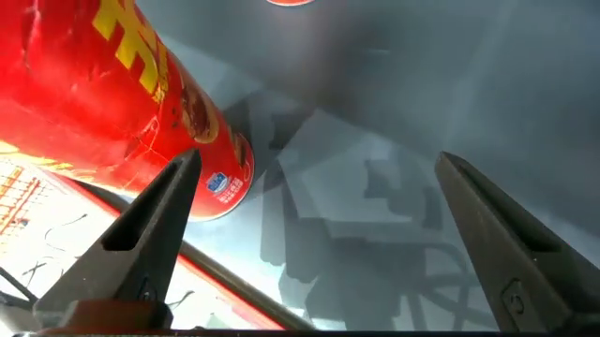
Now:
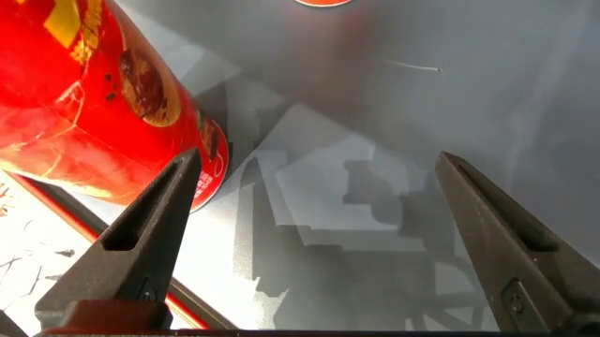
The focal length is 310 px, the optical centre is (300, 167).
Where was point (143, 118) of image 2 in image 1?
[194, 138]
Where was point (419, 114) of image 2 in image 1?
[427, 113]
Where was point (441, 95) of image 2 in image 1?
[446, 94]
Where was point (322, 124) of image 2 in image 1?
[339, 127]
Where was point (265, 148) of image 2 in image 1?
[287, 153]
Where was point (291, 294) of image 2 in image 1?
[318, 280]
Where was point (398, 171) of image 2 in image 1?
[411, 166]
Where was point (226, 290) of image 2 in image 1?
[263, 281]
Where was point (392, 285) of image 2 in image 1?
[412, 268]
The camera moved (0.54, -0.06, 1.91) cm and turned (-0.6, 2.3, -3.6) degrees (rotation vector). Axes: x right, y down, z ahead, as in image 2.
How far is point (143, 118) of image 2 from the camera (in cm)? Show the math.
Same point in image 1: (194, 138)
Lens distortion: small
Corrected for the turn = (194, 138) rotated by (0.6, -2.3, 3.6) degrees = (182, 127)
Parallax in x = 182 - 143 = 39 px
Pixels from centre = 182 - 300 = -118 px
Depth = (focal length * move right - pixels from centre * move ahead) / parallax = (310 * 0.54 - (-118) * 1.91) / 39 = (167.4 - (-225.38)) / 39 = 392.78 / 39 = 10.1 cm
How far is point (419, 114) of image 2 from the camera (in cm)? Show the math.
Same point in image 1: (427, 113)
Lens distortion: small
Corrected for the turn = (427, 113) rotated by (0.6, -2.3, 3.6) degrees = (416, 118)
Parallax in y = 118 - 114 = 4 px, too small to triangulate
Depth ≈ 18.0 cm
